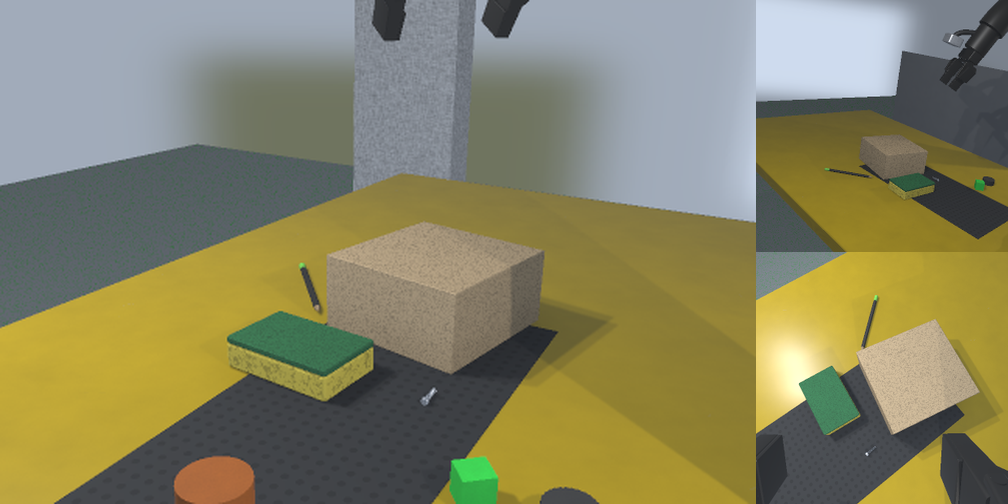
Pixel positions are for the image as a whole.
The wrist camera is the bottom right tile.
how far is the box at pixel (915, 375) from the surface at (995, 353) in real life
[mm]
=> about 209 millimetres
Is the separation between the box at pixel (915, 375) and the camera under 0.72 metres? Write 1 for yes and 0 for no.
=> 1
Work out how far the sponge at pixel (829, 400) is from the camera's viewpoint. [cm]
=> about 35.7 centimetres
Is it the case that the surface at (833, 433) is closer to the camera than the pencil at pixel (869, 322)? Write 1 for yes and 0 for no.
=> 1
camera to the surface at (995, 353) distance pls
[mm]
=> about 417 millimetres
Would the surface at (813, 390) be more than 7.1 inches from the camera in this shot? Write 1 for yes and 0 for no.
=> 1
